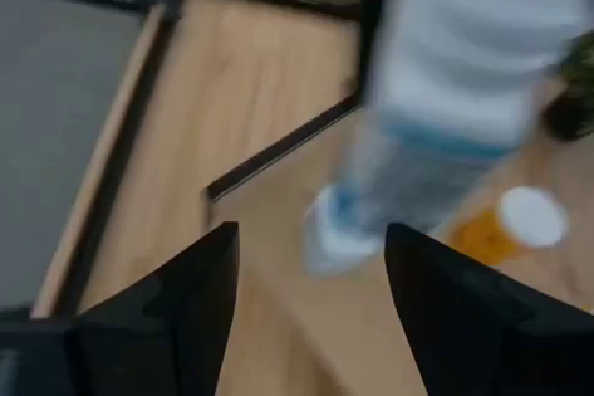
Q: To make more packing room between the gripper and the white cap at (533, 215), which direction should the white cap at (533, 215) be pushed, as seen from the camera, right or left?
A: Right.
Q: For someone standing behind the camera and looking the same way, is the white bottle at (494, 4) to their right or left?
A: Right.
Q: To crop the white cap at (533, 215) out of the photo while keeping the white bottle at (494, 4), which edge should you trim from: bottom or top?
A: Bottom.
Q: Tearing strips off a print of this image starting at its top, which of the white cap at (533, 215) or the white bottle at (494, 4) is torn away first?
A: The white bottle.
